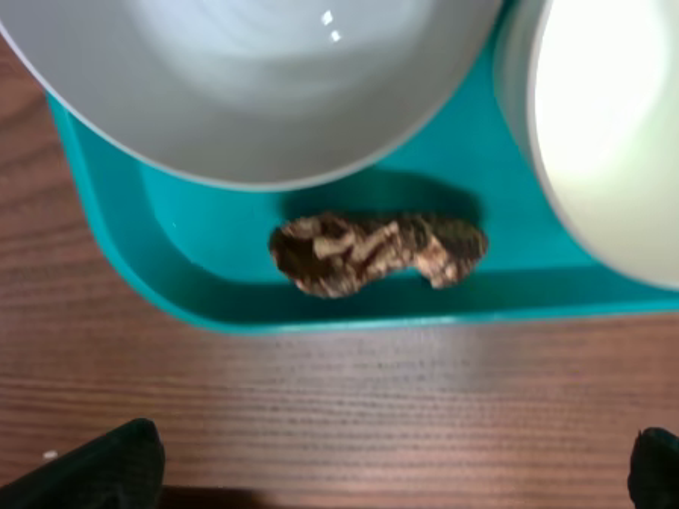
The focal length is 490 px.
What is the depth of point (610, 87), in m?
0.154
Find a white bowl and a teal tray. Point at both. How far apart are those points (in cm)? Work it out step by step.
White bowl: at (256, 93), depth ~ 15.2 cm
Teal tray: at (182, 229), depth ~ 17.9 cm
Gap in the image plane ~ 5.3 cm
Depth gap = 17.9 - 15.2 = 2.7 cm
Total distance = sqrt(gap in the image plane**2 + depth gap**2) = sqrt(5.3**2 + 2.7**2) = 5.9 cm
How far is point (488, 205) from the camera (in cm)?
17.6
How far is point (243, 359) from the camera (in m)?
0.206
